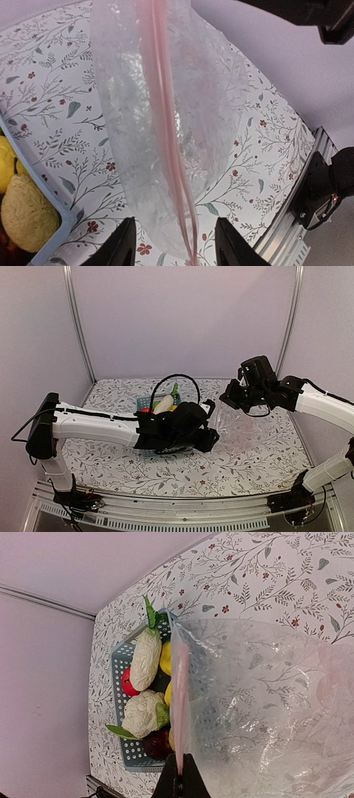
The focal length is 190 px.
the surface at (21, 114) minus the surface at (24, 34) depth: -7.0 centimeters.
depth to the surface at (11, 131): 22.3 centimeters.
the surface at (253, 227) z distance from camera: 26.5 centimeters.
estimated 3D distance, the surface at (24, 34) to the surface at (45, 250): 45.9 centimeters.
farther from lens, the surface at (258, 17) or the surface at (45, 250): The surface at (258, 17).
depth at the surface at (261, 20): 43.7 centimeters.
